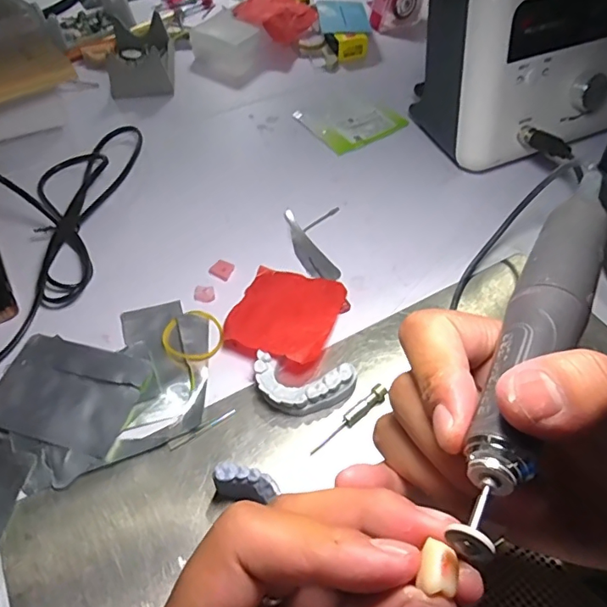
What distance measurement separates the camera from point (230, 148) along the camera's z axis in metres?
0.483

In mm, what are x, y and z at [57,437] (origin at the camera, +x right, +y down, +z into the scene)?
(-147, 80, 301)

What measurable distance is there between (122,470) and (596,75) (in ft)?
1.531

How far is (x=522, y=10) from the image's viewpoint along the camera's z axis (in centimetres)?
36.5

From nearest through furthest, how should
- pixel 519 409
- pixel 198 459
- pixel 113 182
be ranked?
1. pixel 519 409
2. pixel 198 459
3. pixel 113 182

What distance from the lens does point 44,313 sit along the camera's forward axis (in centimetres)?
35.2

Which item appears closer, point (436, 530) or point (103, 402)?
point (436, 530)

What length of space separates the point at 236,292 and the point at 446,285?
0.157m

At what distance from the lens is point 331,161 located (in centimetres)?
46.9

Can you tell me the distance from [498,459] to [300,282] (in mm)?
247

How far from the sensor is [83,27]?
59.5cm

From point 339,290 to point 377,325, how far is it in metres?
0.037

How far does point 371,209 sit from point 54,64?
29.3cm

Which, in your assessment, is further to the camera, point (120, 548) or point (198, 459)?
point (198, 459)

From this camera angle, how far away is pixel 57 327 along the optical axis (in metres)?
0.346

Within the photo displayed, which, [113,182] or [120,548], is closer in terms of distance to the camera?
[120,548]

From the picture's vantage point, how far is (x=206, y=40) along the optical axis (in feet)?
1.813

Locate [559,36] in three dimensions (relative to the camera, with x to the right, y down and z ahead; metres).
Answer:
(0.201, -0.210, 0.395)

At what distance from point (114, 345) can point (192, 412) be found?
78 millimetres

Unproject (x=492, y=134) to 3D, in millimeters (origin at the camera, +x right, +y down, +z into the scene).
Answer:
(160, -144, 427)

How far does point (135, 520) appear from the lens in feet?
0.905

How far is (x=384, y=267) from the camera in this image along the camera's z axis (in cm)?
39.2

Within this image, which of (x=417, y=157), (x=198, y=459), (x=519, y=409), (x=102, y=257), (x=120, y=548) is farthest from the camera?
(x=417, y=157)
